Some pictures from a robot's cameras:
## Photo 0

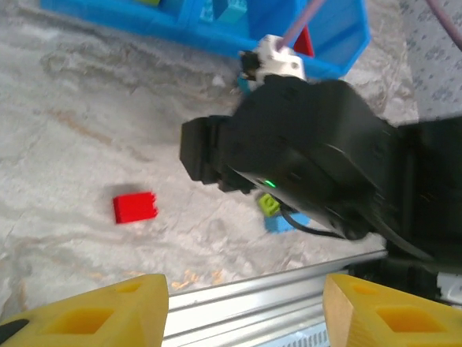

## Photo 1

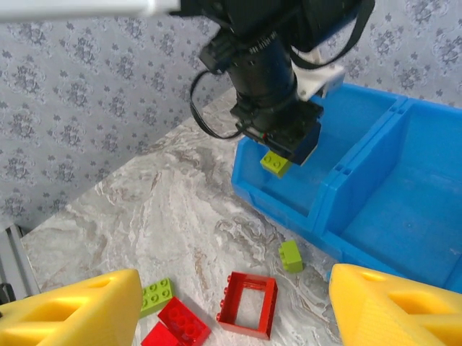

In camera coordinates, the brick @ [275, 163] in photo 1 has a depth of 0.36 m.
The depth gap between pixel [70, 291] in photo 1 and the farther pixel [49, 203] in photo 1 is 0.54 m.
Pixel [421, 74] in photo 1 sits 0.54 m from the camera.
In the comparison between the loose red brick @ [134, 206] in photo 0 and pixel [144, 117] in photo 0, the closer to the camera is the loose red brick @ [134, 206] in photo 0.
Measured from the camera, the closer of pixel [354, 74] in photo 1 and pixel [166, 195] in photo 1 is pixel [166, 195] in photo 1.
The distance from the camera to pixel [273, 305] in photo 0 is 0.45 m.
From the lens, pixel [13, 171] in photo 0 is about 0.32 m away.
